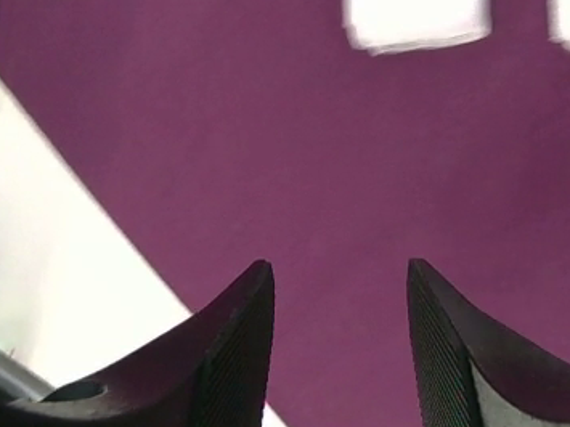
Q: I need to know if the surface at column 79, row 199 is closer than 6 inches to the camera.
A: no
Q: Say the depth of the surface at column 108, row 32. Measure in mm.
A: about 278 millimetres
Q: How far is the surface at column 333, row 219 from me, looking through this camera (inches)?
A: about 10.1 inches
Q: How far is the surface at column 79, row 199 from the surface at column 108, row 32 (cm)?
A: about 8.1 centimetres
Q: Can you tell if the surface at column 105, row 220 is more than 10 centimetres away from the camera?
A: yes
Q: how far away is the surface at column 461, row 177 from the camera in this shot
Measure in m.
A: about 0.233 metres
